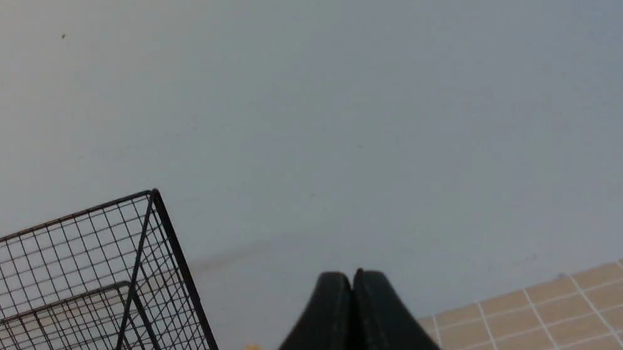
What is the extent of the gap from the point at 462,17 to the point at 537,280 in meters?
0.284

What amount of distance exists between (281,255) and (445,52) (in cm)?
26.4

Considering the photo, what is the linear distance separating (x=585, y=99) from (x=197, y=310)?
40.8 centimetres

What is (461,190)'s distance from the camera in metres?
0.574

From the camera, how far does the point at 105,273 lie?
601 millimetres

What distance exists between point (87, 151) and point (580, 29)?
48.9 cm

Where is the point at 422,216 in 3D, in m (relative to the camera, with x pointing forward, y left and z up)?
(0.583, -0.114, -0.043)

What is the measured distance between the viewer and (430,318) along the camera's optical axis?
0.600 m

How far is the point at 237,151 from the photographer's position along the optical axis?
0.566 metres

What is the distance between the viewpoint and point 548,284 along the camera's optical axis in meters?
0.586

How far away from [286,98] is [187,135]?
0.106 meters

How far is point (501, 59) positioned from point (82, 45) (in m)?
0.396

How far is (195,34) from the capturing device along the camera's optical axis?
53.4 centimetres

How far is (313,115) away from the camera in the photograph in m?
0.554

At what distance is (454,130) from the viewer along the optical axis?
556 millimetres

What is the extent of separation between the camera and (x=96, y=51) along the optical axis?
0.541 m

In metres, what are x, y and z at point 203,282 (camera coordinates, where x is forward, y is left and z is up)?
(0.612, 0.115, -0.114)

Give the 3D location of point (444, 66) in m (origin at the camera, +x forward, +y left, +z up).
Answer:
(0.537, -0.127, 0.104)
